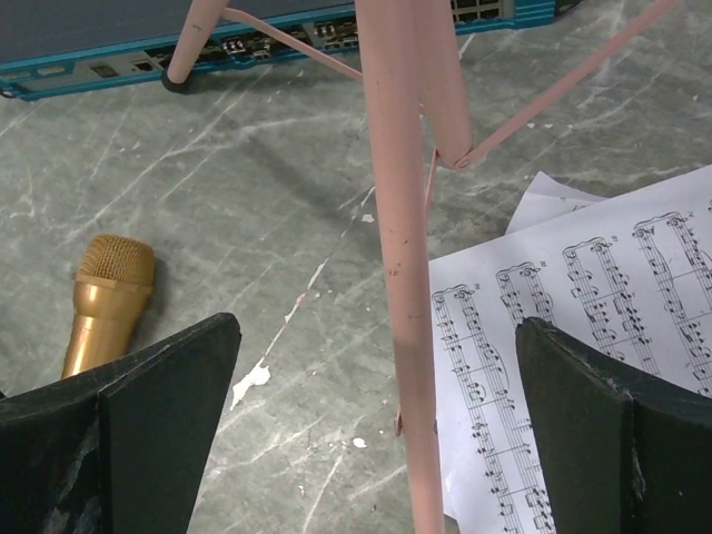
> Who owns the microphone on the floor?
I can't tell from the photo who owns it.
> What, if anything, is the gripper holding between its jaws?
Nothing visible
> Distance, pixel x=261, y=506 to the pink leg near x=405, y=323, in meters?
0.22
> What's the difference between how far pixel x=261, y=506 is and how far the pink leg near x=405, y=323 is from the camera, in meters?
0.16
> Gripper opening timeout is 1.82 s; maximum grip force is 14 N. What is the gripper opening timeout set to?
1.82 s
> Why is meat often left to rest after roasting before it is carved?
Resting helps the meat keep more of its juices when it is cut.
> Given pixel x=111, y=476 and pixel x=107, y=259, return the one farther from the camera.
pixel x=107, y=259
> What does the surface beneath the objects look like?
Grey-green marbled surface with pale veins
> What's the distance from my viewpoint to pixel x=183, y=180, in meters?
0.37
